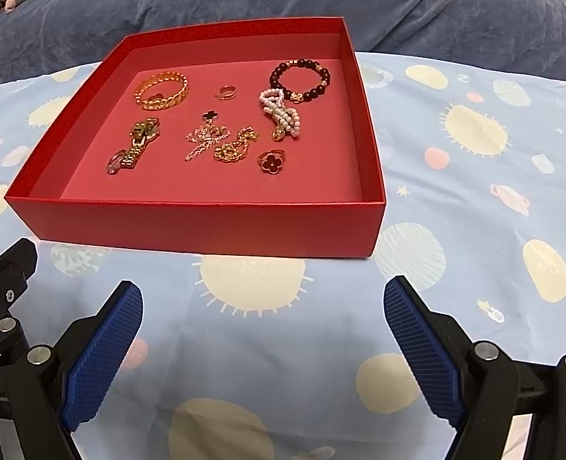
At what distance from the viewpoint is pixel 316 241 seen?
0.617ft

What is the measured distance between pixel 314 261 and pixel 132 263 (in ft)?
0.370

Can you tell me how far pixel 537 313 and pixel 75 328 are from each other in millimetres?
233

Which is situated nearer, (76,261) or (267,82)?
(76,261)

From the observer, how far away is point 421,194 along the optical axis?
229 mm

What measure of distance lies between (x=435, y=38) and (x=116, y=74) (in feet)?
2.232

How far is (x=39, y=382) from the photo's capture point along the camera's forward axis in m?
0.058

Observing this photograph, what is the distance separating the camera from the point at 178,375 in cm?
16.8

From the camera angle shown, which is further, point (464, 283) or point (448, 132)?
point (448, 132)

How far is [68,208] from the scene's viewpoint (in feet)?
0.588

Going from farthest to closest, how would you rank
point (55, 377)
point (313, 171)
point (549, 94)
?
point (549, 94), point (313, 171), point (55, 377)

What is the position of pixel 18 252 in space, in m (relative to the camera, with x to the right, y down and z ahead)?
(-0.117, 0.014, 0.123)

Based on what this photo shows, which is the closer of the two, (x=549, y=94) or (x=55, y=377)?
(x=55, y=377)

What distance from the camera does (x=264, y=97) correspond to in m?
0.290

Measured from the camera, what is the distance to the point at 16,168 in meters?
0.262

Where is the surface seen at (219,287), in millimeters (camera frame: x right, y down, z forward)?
(-36, 33, 197)

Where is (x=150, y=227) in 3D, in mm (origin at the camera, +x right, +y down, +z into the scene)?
(-74, 0, 187)

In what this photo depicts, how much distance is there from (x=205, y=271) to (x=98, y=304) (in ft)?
0.234

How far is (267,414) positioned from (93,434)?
0.310ft

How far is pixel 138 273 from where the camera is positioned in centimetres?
20.2

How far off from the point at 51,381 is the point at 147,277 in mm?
141

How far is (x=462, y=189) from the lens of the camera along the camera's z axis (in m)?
0.228

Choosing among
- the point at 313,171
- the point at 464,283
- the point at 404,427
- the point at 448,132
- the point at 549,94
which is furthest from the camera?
the point at 549,94
